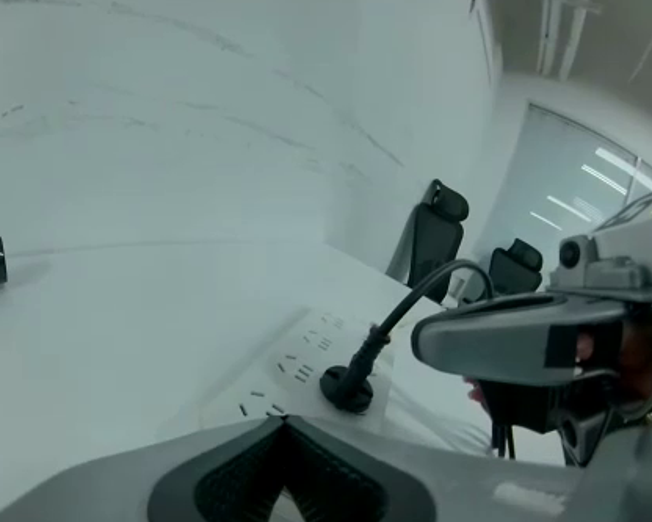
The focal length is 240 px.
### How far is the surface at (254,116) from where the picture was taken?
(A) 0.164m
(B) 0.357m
B

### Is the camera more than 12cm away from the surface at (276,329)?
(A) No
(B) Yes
B

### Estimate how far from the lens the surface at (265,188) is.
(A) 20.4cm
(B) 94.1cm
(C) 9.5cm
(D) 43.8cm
D

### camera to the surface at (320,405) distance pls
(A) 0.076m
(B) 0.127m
B

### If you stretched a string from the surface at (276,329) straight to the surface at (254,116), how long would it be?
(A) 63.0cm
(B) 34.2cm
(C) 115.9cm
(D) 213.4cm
B

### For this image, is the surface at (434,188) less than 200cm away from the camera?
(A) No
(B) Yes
B

